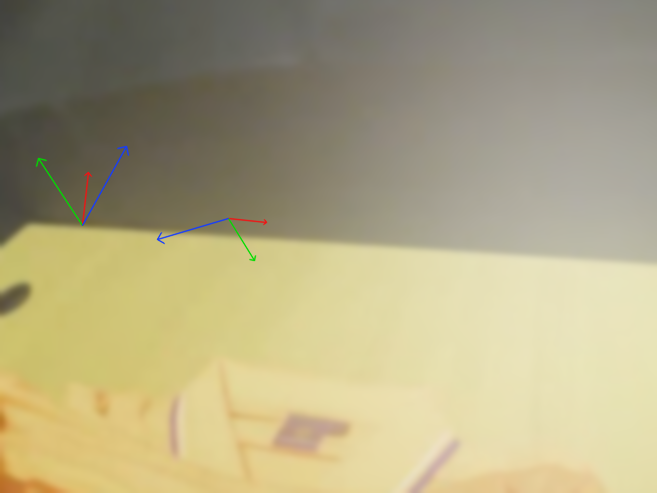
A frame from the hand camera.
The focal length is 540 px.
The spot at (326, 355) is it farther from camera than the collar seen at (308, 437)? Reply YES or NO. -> YES
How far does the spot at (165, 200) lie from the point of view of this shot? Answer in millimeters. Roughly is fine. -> 527 mm
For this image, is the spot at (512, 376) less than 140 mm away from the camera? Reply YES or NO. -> NO
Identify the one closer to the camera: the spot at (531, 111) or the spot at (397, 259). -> the spot at (531, 111)
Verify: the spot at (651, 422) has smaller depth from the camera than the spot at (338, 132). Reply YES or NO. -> YES
